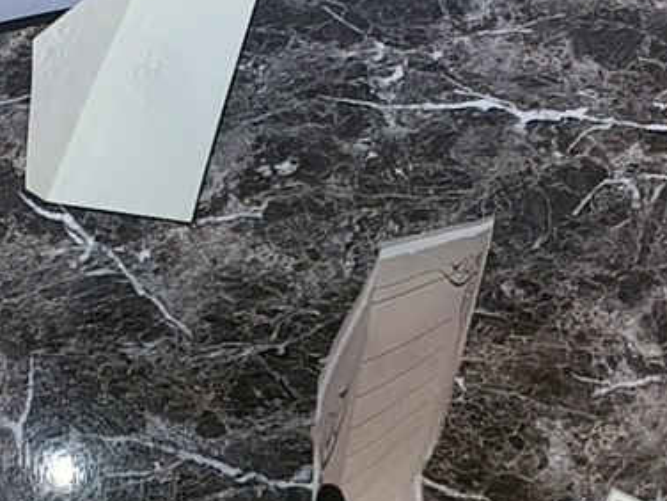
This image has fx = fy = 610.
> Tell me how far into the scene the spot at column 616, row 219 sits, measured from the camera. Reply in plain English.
37.9 cm from the camera.
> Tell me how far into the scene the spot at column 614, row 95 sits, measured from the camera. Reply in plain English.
41.7 cm from the camera.
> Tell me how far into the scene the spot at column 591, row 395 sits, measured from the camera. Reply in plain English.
33.7 cm from the camera.
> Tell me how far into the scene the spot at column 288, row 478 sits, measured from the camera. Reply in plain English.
32.4 cm from the camera.
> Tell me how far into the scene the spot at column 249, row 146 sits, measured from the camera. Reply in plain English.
40.5 cm from the camera.
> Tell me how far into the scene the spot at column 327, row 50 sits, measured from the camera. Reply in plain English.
43.5 cm from the camera.
